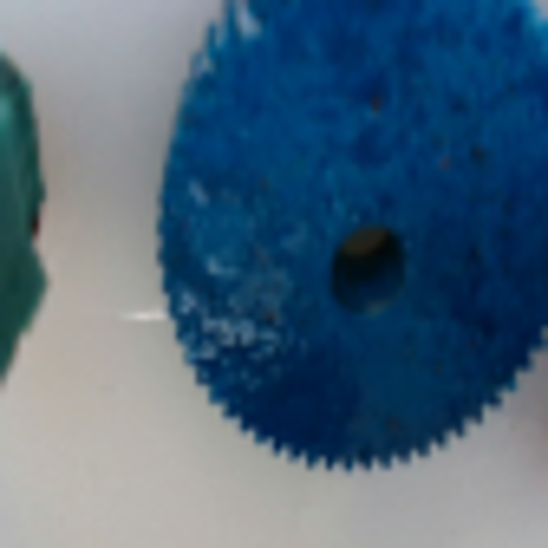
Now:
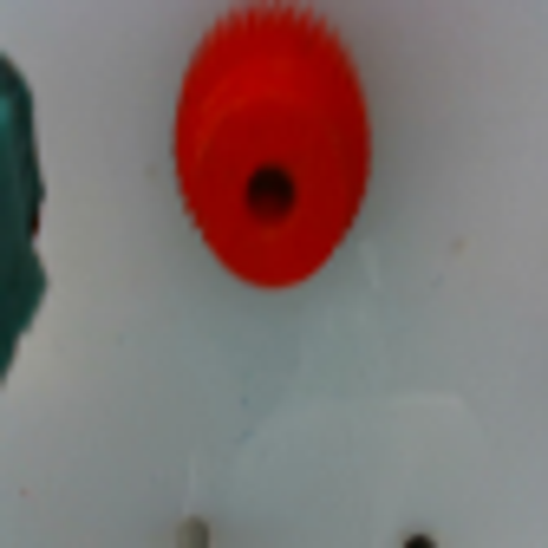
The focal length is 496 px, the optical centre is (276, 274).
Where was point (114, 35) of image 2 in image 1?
[125, 106]
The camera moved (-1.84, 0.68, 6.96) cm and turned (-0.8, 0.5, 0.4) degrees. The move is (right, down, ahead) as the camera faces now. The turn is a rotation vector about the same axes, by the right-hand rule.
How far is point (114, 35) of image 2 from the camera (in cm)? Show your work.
Same point in image 1: (125, 106)
Lens distortion: too large to triangulate
Depth: about 21.7 cm
